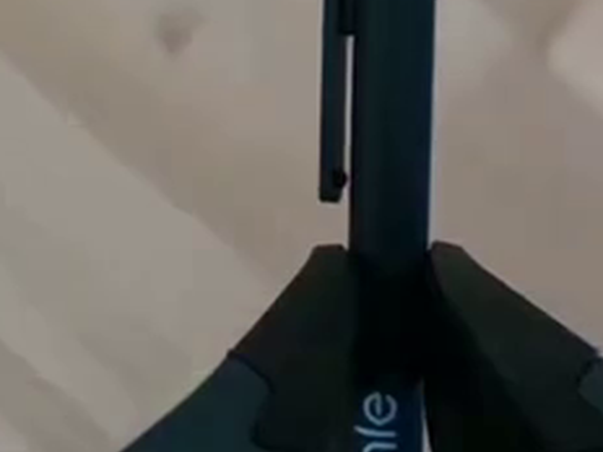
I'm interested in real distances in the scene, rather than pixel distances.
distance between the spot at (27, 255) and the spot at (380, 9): 12 in.
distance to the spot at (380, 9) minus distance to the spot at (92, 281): -10 in.
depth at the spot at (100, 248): 14 in.
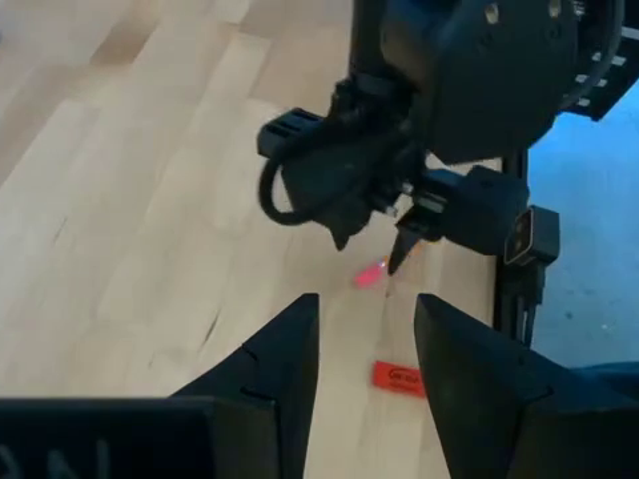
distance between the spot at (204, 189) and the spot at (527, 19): 13 in.
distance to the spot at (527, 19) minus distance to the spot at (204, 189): -11 in.
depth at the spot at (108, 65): 19 in.
